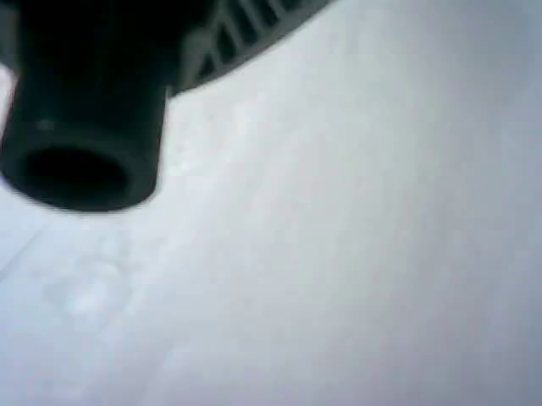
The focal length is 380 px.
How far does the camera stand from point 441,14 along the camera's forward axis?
0.657 ft

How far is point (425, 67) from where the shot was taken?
0.207 meters

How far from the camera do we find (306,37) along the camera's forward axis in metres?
0.204

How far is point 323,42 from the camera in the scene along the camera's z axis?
8.04 inches

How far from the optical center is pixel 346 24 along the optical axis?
20.2 cm

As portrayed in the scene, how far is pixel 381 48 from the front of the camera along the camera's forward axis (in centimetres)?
20.4

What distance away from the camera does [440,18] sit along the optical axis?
0.201 m

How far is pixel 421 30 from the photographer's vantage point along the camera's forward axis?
0.664ft

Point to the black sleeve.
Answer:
(85,127)
